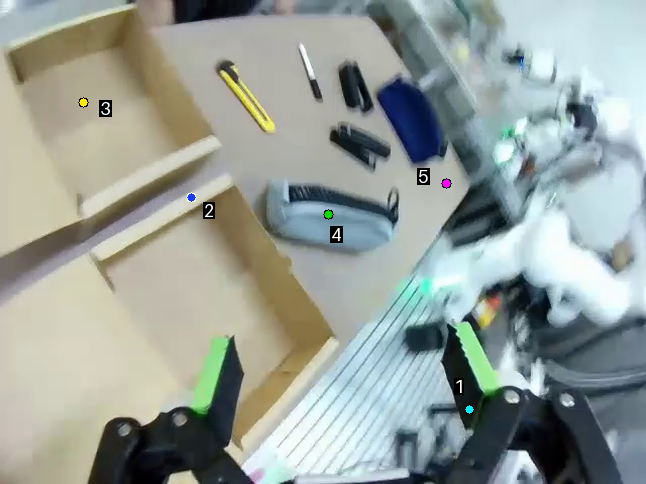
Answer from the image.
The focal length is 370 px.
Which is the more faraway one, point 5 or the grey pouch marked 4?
Point 5
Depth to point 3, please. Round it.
Approx. 37 cm
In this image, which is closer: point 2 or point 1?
Point 1
